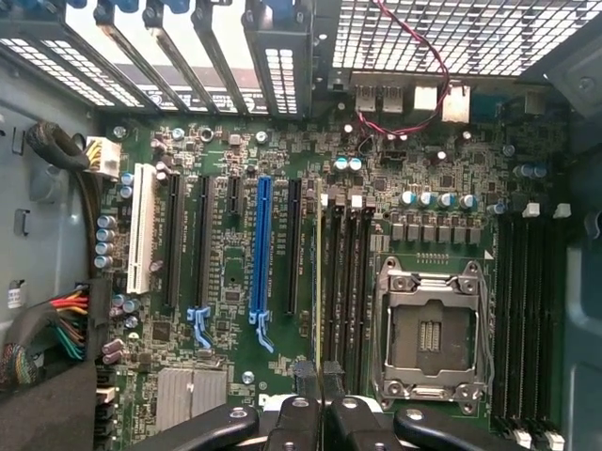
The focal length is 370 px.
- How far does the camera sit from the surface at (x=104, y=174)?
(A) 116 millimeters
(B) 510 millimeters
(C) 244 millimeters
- C
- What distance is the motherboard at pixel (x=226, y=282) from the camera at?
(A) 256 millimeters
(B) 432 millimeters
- A
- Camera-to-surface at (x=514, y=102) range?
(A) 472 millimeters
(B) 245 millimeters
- B
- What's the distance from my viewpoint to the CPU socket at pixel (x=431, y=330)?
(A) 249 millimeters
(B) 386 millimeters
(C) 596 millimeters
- A
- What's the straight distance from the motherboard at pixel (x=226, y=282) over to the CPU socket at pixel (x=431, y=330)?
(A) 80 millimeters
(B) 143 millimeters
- B
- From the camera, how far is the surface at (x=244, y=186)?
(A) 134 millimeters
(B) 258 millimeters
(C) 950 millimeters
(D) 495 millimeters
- B
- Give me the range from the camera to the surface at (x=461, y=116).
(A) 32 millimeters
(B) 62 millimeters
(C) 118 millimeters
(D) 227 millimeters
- D
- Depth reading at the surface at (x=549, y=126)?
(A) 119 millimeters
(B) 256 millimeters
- B
